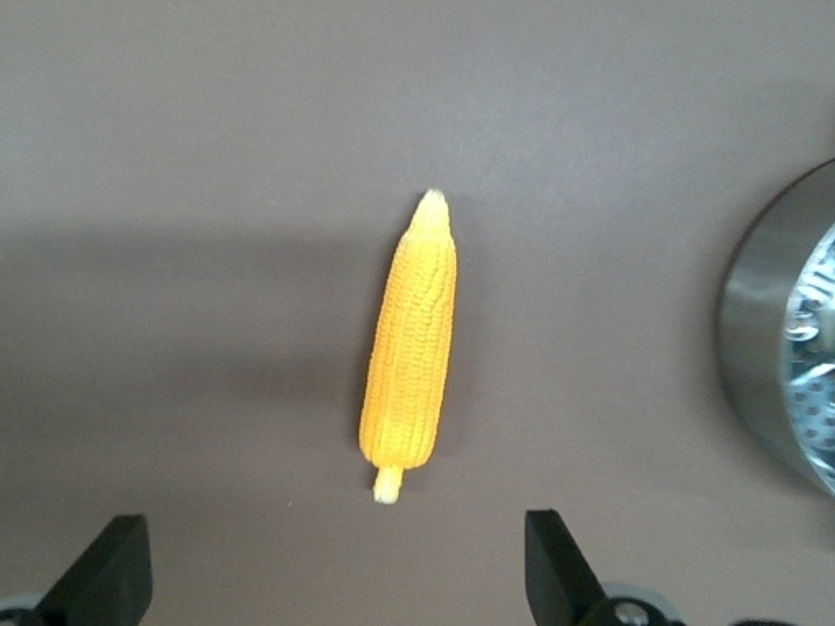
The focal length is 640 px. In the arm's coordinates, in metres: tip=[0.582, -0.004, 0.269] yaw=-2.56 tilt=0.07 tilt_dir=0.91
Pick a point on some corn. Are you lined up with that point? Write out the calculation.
Corn: pixel (412, 345)
Going straight down, the gripper lands at: (383, 335)
Error right in the image ≈ 0.018 m
Error up in the image ≈ -0.004 m
Image right, in the arm's axes = (cos(yaw), sin(yaw)) = (cos(-2.56), sin(-2.56)) = (-0.836, -0.549)
Image up, in the arm's axes = (-sin(yaw), cos(yaw)) = (0.549, -0.836)
Move = error right × image right + error up × image up = 0.018 × (-0.836, -0.549) + (-0.004) × (0.549, -0.836) = (-0.017, -0.007) m
New position = tip + move = (0.582, -0.004) + (-0.017, -0.007) = (0.565, -0.011) m
Distance to move = √((-0.017)² + (-0.007)²) = 0.018 m
Lined up (within 0.02 m)? 0.018 < 0.02, so yes
